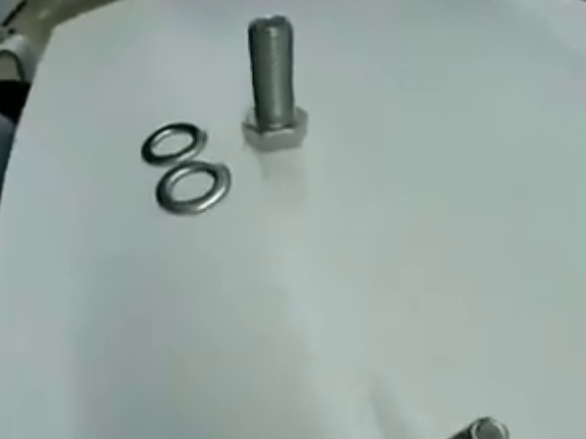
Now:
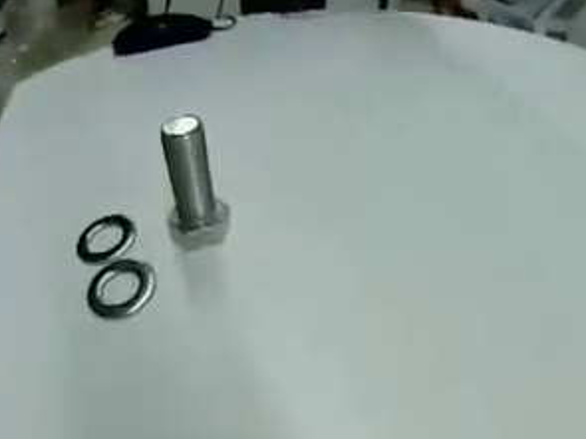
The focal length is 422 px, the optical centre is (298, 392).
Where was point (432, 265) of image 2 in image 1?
[507, 183]
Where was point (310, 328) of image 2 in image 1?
[397, 228]
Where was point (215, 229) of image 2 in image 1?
[293, 132]
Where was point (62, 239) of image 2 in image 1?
[123, 146]
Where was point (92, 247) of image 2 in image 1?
[158, 150]
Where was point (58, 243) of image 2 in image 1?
[118, 150]
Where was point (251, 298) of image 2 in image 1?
[334, 197]
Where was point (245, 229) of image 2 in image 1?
[321, 137]
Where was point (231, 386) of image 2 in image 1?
[319, 277]
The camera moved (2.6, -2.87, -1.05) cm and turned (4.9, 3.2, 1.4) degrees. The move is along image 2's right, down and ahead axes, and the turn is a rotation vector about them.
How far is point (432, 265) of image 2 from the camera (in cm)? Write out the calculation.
In image 1: (507, 183)
Lens distortion: too large to triangulate
Depth ~ 20.6 cm
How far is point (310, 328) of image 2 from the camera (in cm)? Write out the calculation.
In image 1: (397, 228)
Lens distortion: too large to triangulate
Depth ~ 18.8 cm
